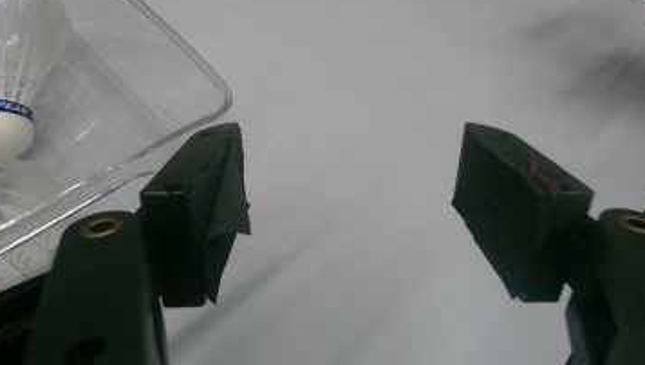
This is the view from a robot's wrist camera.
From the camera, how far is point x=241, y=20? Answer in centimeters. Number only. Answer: 28.9
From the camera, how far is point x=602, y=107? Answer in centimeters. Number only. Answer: 31.3
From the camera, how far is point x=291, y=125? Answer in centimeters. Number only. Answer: 24.4
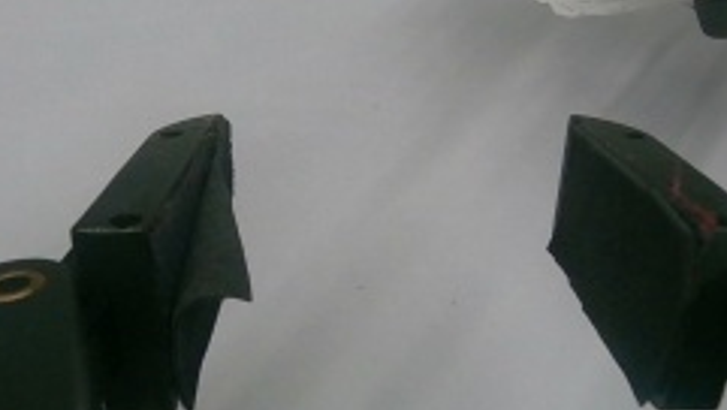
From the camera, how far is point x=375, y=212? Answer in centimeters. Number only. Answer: 20.1
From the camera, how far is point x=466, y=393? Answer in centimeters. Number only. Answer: 18.1
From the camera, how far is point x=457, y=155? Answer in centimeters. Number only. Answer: 21.6
